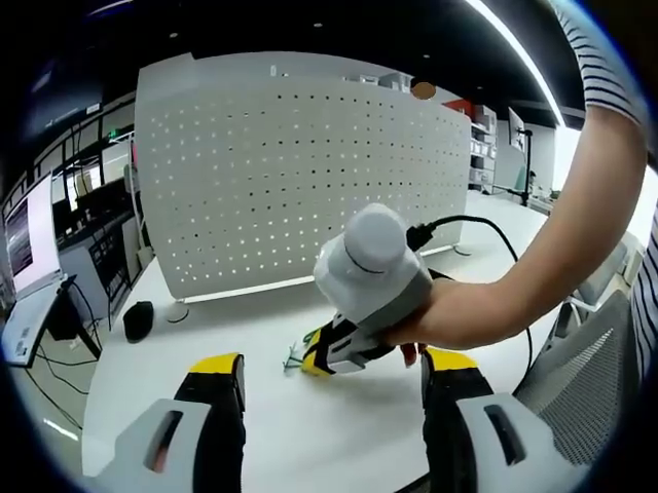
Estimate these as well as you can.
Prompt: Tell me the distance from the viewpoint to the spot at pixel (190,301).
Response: About 35.1 cm.

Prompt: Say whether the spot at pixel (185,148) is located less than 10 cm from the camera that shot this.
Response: No.

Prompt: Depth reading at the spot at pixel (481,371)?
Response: About 20.6 cm.

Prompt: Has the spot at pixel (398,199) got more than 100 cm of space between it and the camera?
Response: No.

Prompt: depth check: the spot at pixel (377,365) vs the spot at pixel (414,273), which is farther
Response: The spot at pixel (377,365).

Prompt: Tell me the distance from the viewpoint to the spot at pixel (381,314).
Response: About 14.3 cm.

